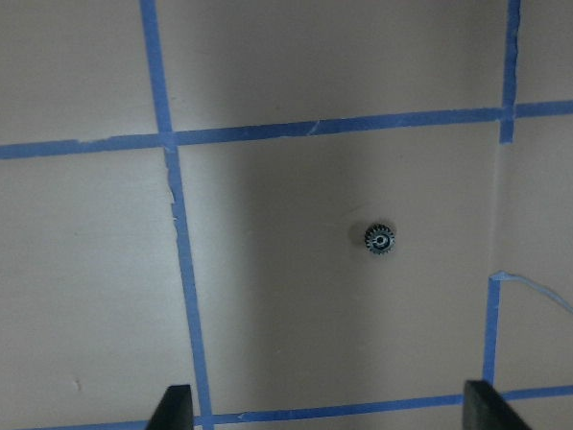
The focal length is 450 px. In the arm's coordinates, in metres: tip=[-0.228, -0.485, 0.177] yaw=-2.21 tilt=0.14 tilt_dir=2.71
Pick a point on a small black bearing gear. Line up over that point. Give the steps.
Small black bearing gear: pixel (378, 235)
Where the gripper would land: (300, 245)
Offset right in the picture ≈ 0.058 m
Offset up in the picture ≈ 0.009 m
Picture right, in the arm's axes = (cos(yaw), sin(yaw)) = (cos(-2.21), sin(-2.21)) = (-0.597, -0.803)
Picture up, in the arm's axes = (-sin(yaw), cos(yaw)) = (0.803, -0.597)
Move = offset right * picture right + offset up * picture up = 0.058 * (-0.597, -0.803) + 0.009 * (0.803, -0.597) = (-0.027, -0.052) m
Goal = tip + move = (-0.228, -0.485) + (-0.027, -0.052) = (-0.255, -0.537) m
Length of the move = sqrt((-0.027)^2 + (-0.052)^2) = 0.059 m
Lined up before moving (within 0.02 m)? 0.059 >= 0.02, so no
